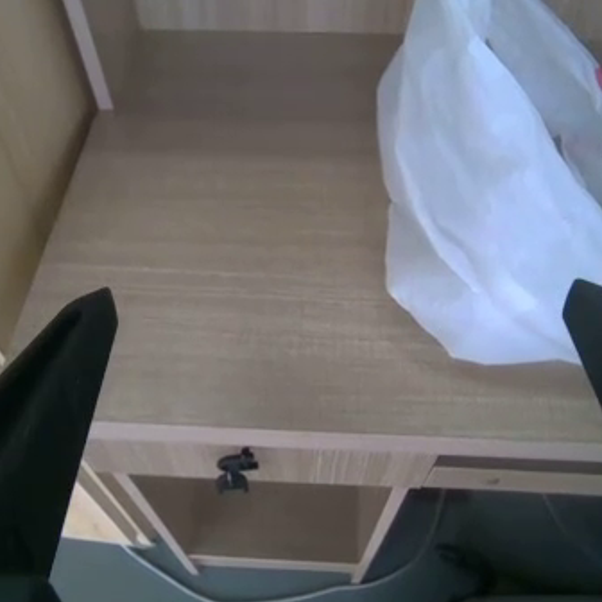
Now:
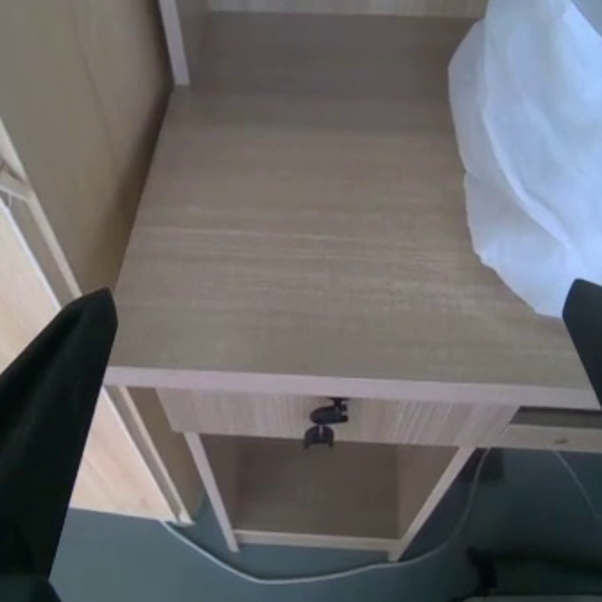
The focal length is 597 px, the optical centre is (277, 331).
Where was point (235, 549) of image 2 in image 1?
[195, 572]
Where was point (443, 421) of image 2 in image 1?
[364, 466]
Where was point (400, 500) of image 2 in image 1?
[358, 524]
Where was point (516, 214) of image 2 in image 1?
[428, 252]
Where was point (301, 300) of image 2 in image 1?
[207, 342]
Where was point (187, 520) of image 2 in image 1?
[145, 542]
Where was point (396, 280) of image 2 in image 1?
[309, 320]
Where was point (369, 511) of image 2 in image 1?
[328, 534]
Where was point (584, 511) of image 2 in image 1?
[552, 530]
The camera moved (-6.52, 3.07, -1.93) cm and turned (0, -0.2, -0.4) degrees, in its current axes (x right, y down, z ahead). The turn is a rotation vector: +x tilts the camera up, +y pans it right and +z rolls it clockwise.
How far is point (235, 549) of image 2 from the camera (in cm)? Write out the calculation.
In image 1: (195, 572)
Lens distortion: small
Corrected for the turn = (195, 572) rotated by (0, 0.2, 0.4) degrees = (195, 571)
Parallax in x = 195 - 235 = -40 px
Pixels from centre = 195 - 277 = -82 px
Depth = (focal length · move right - pixels from centre · move ahead) / parallax = (597 · (-6.52) - (-82) · (-1.93)) / (-40) = (-3892.44 - 158.26) / (-40) = -4050.7 / (-40) = 101.3 cm
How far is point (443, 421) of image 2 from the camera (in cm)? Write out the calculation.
In image 1: (364, 466)
Lens distortion: small
Corrected for the turn = (364, 466) rotated by (0, 0.2, 0.4) degrees = (365, 467)
Parallax in x = 365 - 443 = -78 px
Pixels from centre = 365 - 277 = 88 px
Depth = (focal length · move right - pixels from centre · move ahead) / parallax = (597 · (-6.52) - 88 · (-1.93)) / (-78) = (-3892.44 - (-169.84)) / (-78) = -3722.6 / (-78) = 47.7 cm
